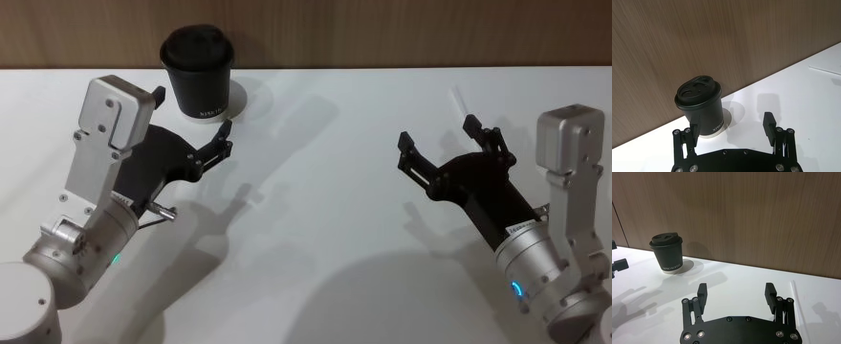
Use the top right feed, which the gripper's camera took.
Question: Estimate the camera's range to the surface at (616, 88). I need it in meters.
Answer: 0.309m

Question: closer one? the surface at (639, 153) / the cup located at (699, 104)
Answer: the cup located at (699, 104)

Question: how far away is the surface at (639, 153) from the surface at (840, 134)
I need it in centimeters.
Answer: 38.9cm

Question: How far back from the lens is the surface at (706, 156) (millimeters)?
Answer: 124mm

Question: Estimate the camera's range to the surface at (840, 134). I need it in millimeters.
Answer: 262mm

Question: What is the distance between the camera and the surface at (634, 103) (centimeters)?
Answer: 33.5cm

